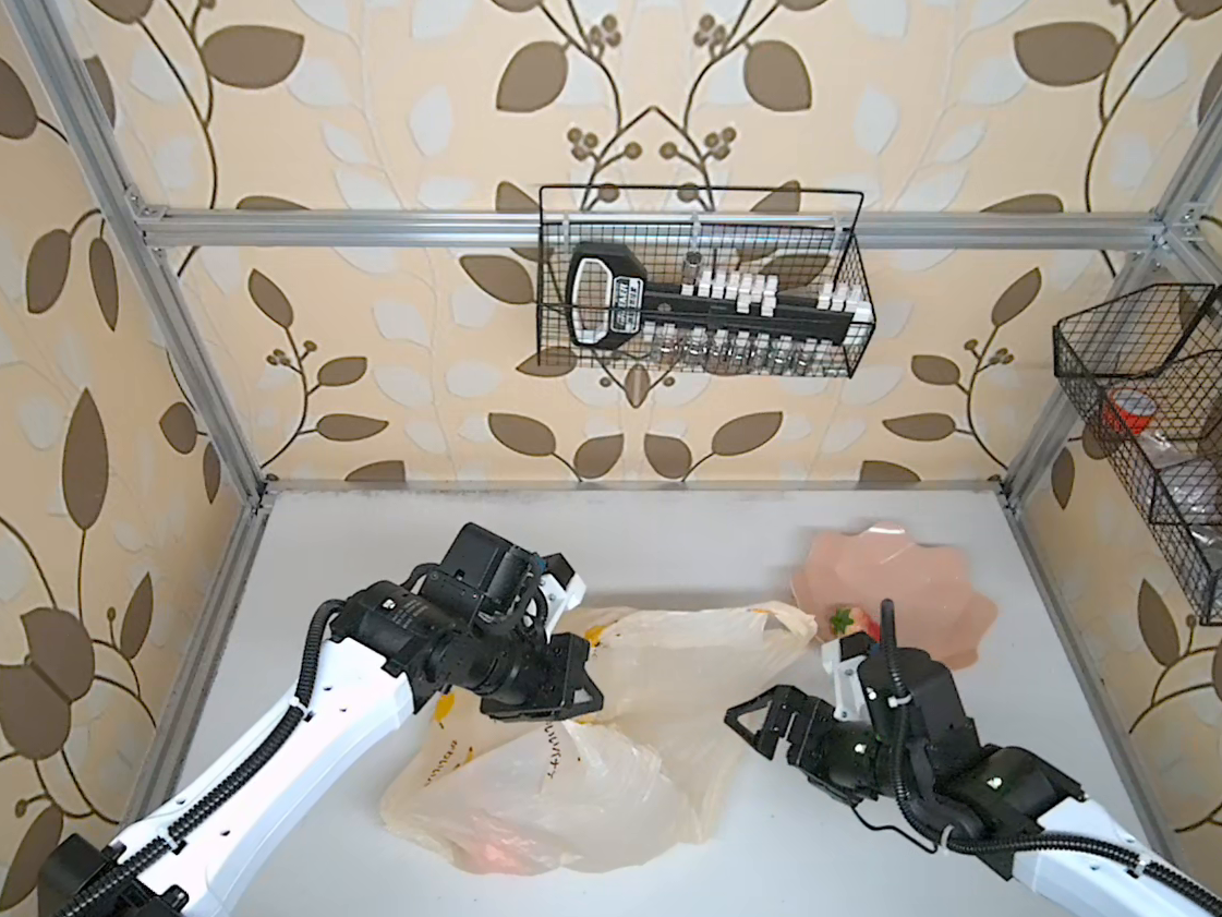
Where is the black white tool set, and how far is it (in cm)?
(679, 317), 85.4 cm
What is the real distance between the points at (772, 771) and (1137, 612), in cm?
51.7
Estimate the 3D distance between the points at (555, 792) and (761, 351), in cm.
52.3
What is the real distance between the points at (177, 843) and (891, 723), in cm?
49.2
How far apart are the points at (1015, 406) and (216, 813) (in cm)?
113.6
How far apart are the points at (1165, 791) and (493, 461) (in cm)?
97.6
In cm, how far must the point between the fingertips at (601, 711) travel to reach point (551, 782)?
8.1
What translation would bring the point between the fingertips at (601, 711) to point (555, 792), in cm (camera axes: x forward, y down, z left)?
0.5, 7.6, 4.3
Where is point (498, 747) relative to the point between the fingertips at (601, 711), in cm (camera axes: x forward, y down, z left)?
2.8, 4.0, 9.8
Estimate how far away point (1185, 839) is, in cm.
92.5
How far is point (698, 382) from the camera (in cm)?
112.2
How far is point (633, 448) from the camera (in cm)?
121.0
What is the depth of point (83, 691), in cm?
87.9
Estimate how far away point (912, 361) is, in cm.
108.7
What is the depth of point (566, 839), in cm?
78.0
